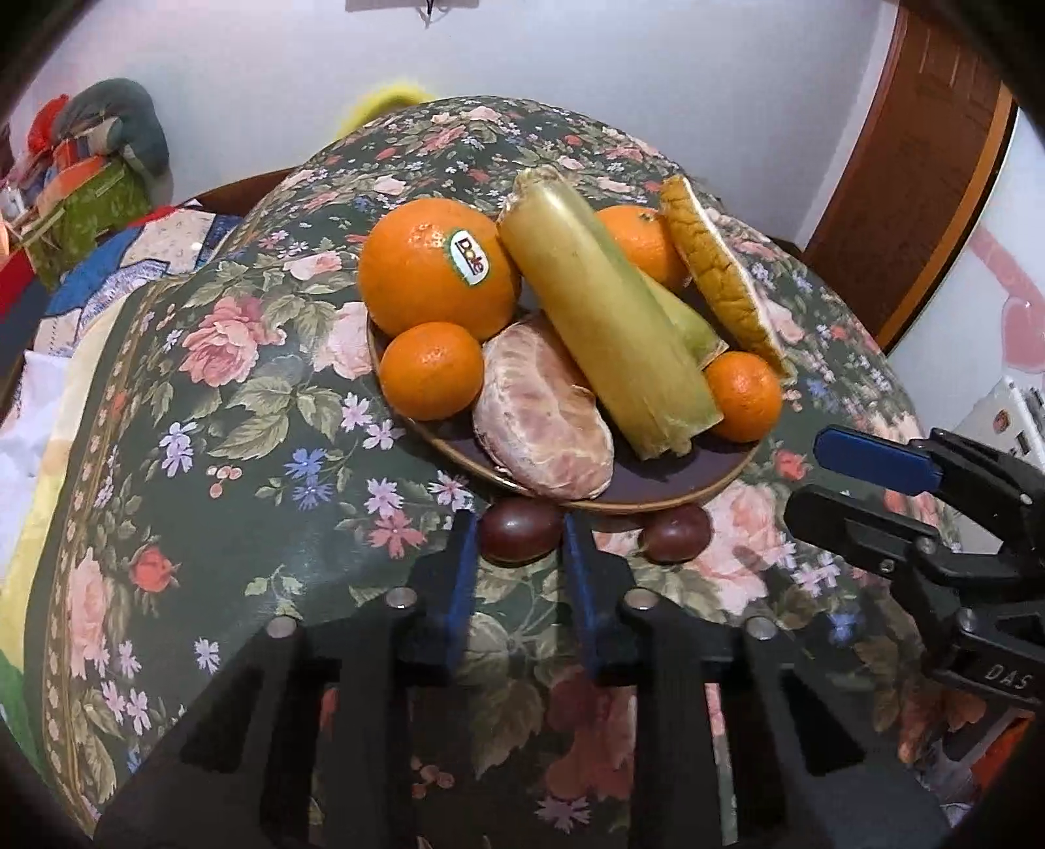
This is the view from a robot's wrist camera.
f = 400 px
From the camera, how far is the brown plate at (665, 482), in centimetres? about 13.9 cm
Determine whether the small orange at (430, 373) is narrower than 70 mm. yep
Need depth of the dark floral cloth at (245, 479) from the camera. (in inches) about 4.5 in
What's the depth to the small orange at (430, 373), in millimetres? about 116 mm
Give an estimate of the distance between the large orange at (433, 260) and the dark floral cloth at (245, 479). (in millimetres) about 100 mm
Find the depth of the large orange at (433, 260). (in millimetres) about 124 mm
